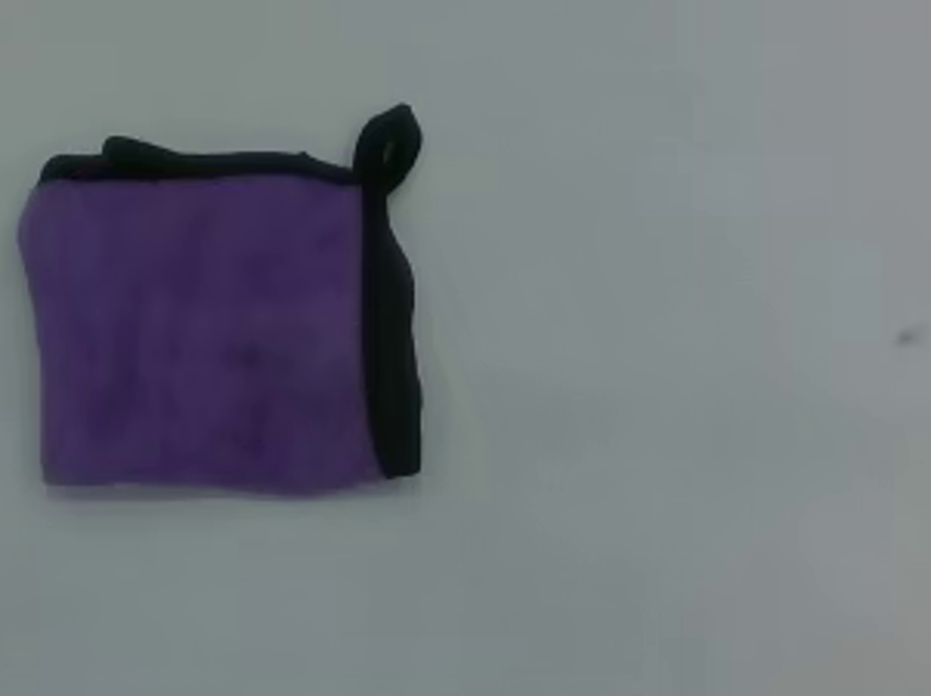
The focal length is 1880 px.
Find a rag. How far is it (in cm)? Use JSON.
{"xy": [214, 326], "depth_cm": 57.0}
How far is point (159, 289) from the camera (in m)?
0.575
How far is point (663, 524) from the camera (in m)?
0.544
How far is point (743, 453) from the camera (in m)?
0.557
